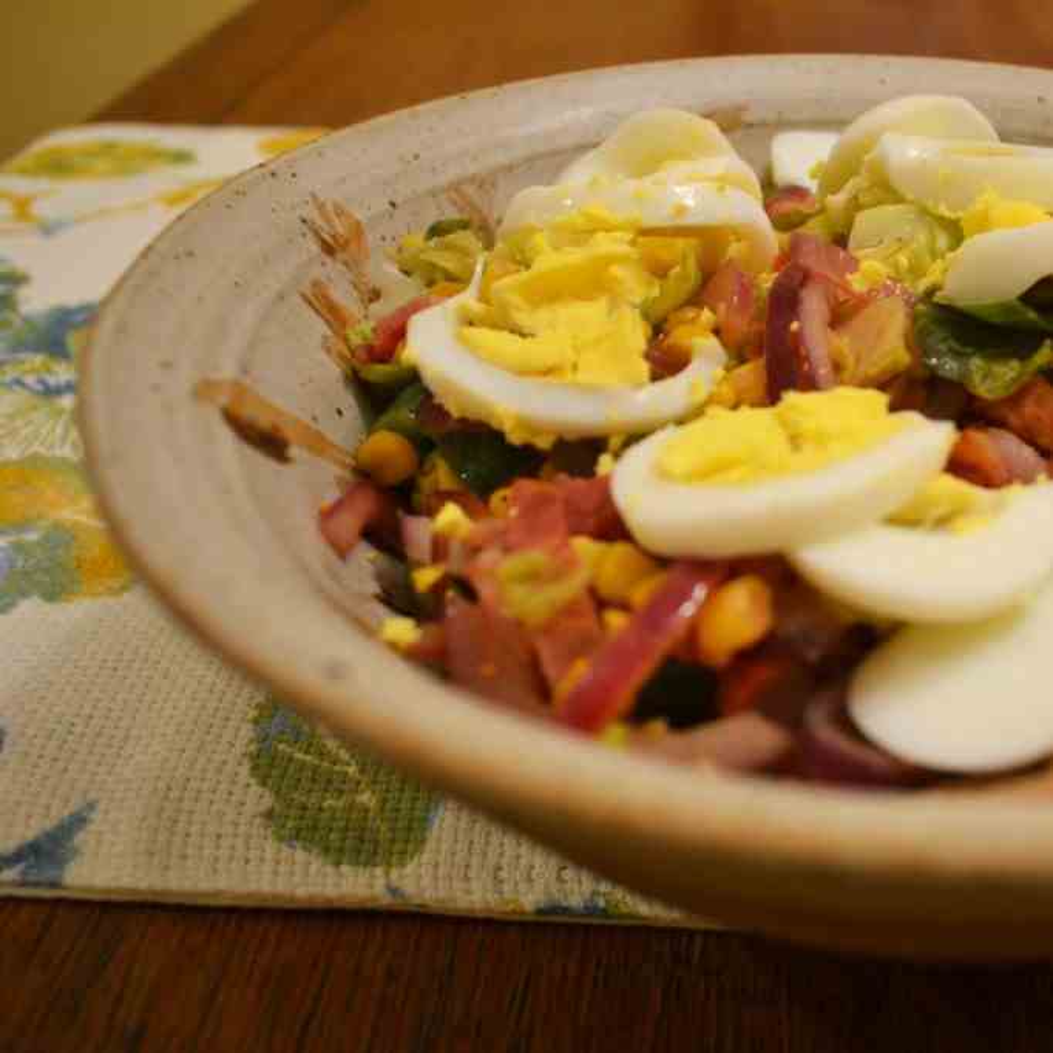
The camera is separated from the sliced hard-boiled egg at 775,474 by 20.3 cm.
Weighing the green leafy vegetable at 902,240 against the red onion slice at 639,647 for camera distance, the nearer is the red onion slice.
The camera depth at the corn kernel at 734,619 is 19.7 cm.
